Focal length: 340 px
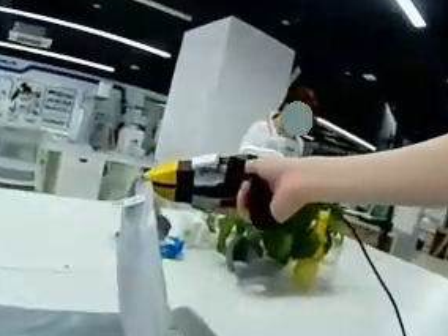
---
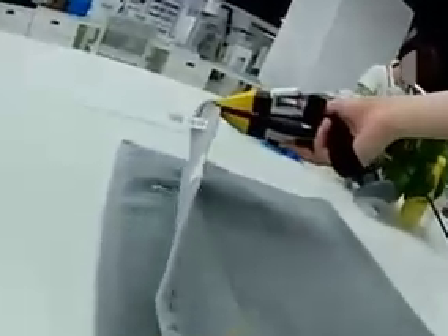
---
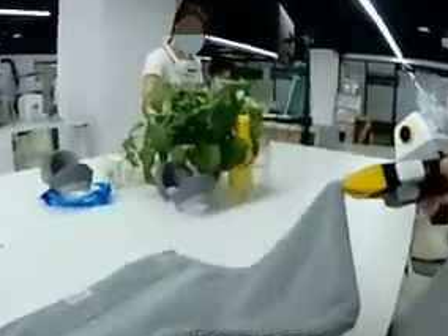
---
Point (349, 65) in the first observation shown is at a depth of 4.12 meters.
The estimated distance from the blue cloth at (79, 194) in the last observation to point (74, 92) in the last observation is 3.17 meters.
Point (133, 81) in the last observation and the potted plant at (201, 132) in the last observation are 2.92 meters apart.
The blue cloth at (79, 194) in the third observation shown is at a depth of 0.74 meters.
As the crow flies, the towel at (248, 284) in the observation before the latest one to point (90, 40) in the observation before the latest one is 2.78 meters.
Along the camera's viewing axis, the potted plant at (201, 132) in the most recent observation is 0.81 meters out.
